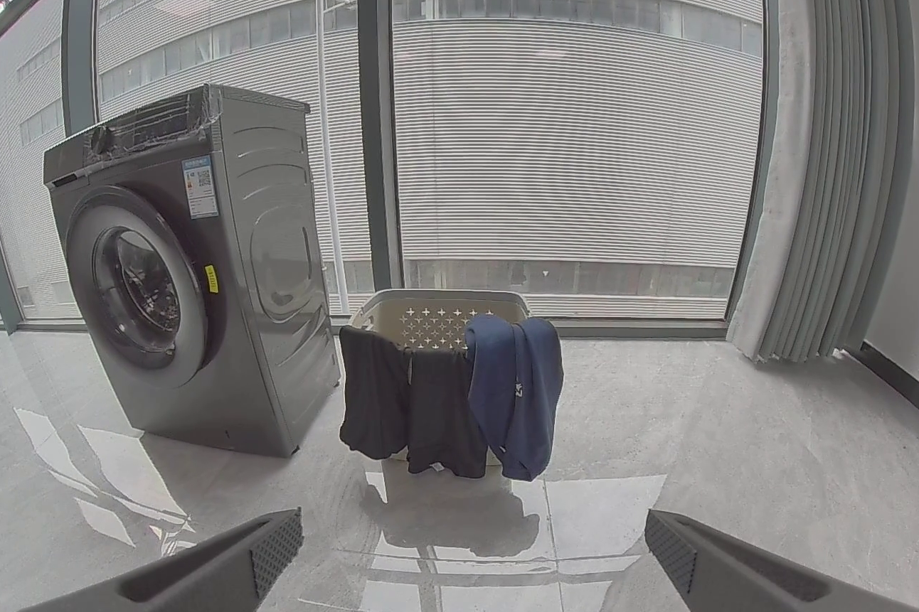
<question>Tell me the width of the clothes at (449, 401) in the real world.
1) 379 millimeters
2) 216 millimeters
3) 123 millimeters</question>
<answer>3</answer>
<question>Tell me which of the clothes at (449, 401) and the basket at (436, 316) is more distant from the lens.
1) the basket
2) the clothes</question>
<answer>1</answer>
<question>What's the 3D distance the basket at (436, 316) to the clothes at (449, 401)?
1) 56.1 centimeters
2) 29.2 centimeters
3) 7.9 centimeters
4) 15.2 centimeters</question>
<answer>2</answer>
